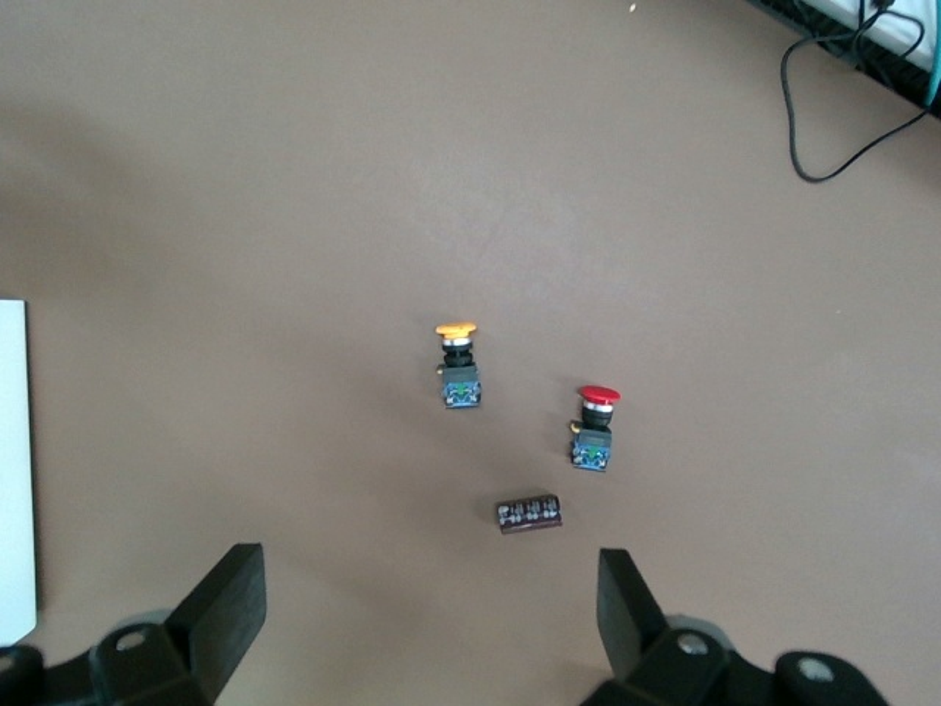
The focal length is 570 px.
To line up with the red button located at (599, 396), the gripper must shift right.
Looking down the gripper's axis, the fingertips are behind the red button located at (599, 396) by 38.1 cm.
